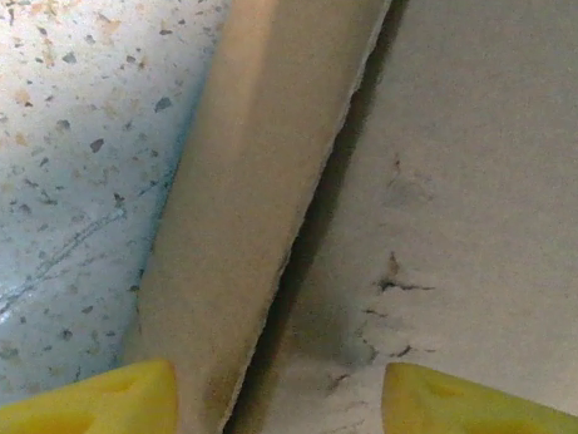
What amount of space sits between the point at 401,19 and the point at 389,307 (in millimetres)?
54

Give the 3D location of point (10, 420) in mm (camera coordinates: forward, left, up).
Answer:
(66, 39, -28)

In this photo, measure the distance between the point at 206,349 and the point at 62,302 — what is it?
1.99 inches

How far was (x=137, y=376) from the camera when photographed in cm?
8.1

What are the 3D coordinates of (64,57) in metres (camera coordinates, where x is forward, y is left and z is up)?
(0.105, 0.049, 0.035)

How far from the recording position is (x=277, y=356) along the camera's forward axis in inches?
3.52

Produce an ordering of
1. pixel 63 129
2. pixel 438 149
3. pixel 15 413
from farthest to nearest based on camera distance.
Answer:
pixel 63 129 → pixel 438 149 → pixel 15 413

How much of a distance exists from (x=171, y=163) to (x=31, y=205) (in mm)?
35

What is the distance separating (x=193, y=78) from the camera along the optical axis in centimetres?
12.1

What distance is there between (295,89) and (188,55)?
1.82 inches

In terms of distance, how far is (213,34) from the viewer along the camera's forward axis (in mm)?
120

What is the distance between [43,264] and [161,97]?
0.051 meters

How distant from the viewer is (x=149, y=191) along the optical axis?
0.416 feet

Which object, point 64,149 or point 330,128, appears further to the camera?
point 64,149

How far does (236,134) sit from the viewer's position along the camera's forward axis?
0.104 metres

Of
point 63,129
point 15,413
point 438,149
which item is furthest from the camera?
point 63,129

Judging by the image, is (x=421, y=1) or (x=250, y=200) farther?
(x=250, y=200)

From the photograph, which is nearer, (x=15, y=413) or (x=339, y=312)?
(x=15, y=413)

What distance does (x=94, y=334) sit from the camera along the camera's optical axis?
0.443 ft

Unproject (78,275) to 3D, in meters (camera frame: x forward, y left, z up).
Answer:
(0.126, 0.055, -0.015)

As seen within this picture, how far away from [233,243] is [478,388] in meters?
0.051

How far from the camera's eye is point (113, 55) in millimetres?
110

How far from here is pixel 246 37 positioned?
10.7 cm
